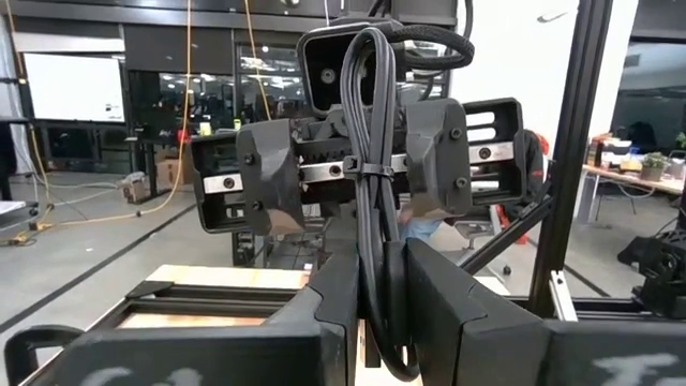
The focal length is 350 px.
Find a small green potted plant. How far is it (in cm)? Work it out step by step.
Location: (654, 164)
Edges: (652, 180), (656, 152)
Size in pixels = √((656 − 652)² + (180 − 152)²) = 28 px
True size ≈ 22.8 cm
Depth = focal length × true size ÷ size in pixels = 350 × 22.8 ÷ 28 = 285.0 cm
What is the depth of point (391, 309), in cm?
9.0
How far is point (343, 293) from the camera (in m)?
0.070
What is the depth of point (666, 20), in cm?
409.7
